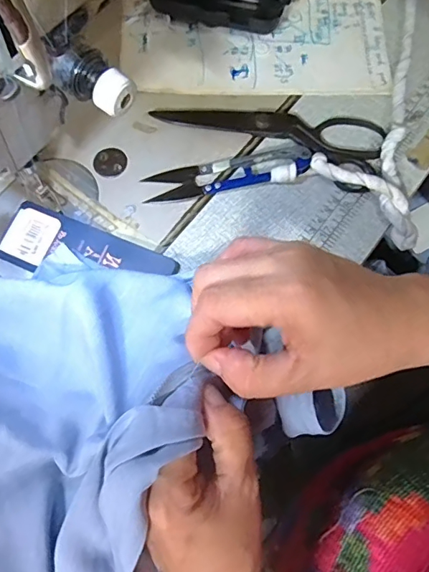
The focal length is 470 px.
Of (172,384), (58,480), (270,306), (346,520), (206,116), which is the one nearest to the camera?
(270,306)

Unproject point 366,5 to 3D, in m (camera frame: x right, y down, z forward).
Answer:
(0.128, -0.238, 0.400)

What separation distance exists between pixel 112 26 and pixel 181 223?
18.2 centimetres

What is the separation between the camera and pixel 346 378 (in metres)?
0.227

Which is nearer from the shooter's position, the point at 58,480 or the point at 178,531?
the point at 178,531

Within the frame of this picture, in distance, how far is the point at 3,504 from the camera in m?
0.269

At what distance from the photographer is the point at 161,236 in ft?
1.089

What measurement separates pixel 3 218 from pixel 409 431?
371 mm

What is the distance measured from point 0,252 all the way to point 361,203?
257mm

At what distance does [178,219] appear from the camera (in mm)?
336

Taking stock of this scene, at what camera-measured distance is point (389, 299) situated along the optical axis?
0.230 meters

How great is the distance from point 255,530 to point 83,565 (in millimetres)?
92

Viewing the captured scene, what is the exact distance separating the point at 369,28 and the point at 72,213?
0.287 m

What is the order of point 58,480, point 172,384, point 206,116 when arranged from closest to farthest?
point 172,384
point 58,480
point 206,116

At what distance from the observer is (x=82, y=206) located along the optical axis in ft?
1.096

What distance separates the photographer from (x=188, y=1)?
0.381m

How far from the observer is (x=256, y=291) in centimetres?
21.0

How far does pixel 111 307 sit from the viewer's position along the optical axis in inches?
11.05

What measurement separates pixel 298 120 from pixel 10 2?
0.251 metres

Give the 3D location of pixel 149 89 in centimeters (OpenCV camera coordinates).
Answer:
(-5.0, -15.2, 36.2)

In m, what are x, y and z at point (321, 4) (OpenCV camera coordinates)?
(0.090, -0.238, 0.398)

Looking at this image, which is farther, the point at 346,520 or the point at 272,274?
the point at 346,520

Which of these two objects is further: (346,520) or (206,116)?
(206,116)
